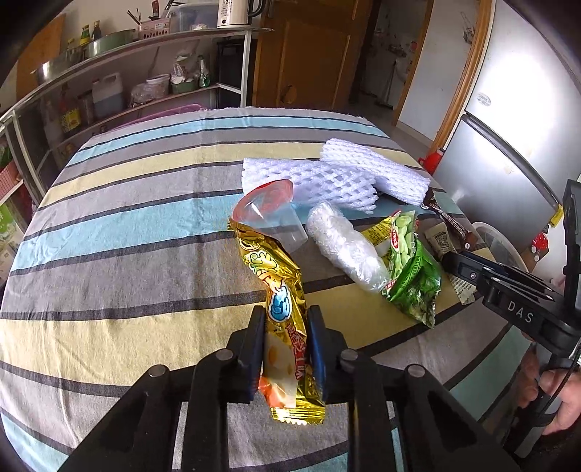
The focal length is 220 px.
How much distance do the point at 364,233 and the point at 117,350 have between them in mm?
192

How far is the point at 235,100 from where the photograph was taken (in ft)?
3.054

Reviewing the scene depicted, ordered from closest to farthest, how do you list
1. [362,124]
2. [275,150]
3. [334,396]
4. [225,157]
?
[334,396]
[225,157]
[275,150]
[362,124]

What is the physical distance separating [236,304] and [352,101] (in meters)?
3.140

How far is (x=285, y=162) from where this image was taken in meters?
0.162

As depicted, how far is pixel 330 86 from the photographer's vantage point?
116.2 centimetres

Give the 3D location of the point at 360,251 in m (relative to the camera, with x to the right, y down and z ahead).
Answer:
(0.046, -0.002, 0.138)

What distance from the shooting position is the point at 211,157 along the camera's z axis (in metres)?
0.224

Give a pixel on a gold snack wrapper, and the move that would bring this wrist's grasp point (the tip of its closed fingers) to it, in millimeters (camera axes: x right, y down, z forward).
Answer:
[280, 298], offset (-4, -12, -19)

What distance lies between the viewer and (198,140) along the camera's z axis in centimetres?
24.8

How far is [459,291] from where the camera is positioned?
0.153 m

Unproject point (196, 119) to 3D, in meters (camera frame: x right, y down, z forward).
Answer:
(-0.148, -0.219, 0.293)

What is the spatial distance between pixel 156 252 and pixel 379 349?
166 mm

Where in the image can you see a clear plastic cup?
[272,218]

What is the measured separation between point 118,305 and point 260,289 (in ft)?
0.328

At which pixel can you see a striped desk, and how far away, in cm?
(120, 232), 14.8 cm

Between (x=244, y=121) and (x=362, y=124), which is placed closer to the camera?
(x=244, y=121)

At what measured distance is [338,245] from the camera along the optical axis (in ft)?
0.471

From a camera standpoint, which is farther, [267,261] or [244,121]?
[244,121]

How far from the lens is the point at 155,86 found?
0.700 m
